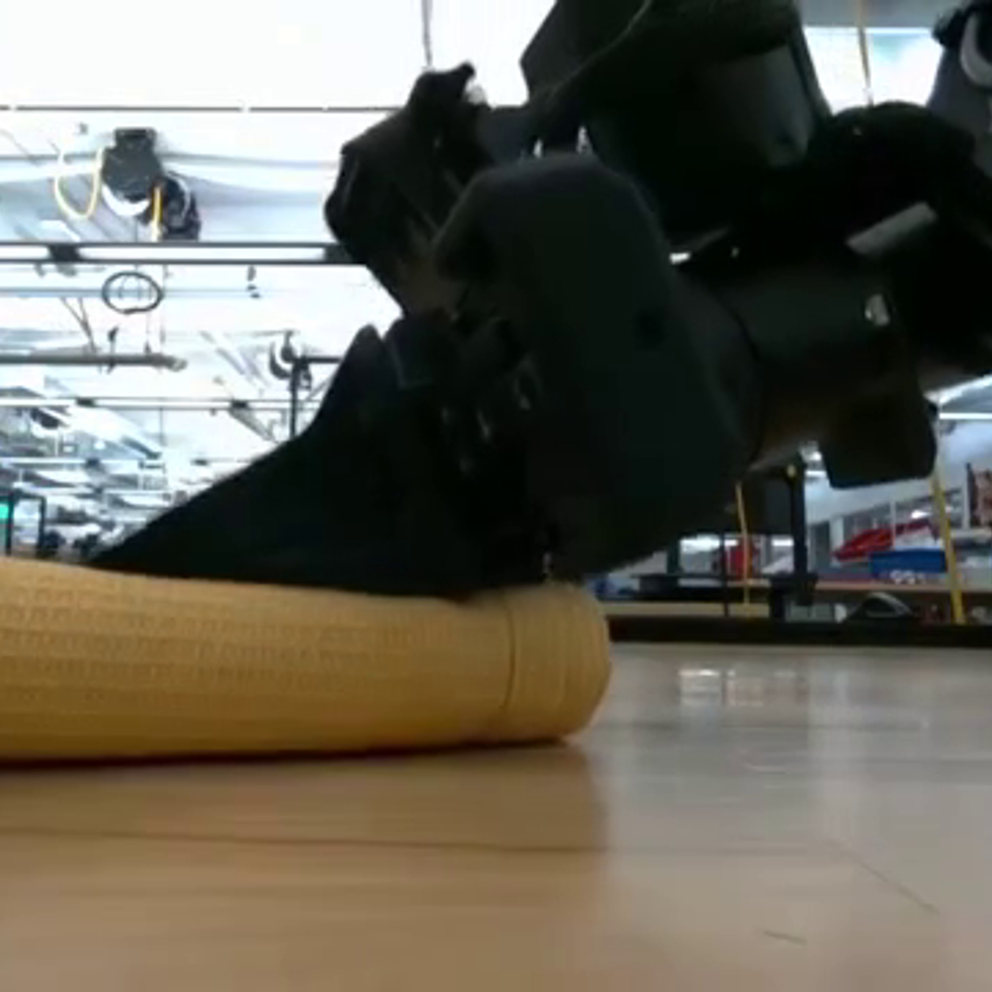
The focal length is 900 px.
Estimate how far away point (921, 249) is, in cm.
24.3
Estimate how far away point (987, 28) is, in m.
0.284
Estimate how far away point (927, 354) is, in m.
0.258
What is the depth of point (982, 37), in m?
0.284
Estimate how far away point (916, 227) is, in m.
0.247
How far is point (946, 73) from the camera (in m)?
0.294
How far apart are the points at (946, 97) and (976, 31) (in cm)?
2.5
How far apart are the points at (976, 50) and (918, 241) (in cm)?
9.0
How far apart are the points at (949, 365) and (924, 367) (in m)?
0.007
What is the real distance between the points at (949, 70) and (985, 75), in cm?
2.5
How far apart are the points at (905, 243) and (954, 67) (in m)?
0.089
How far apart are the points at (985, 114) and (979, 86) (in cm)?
2.7
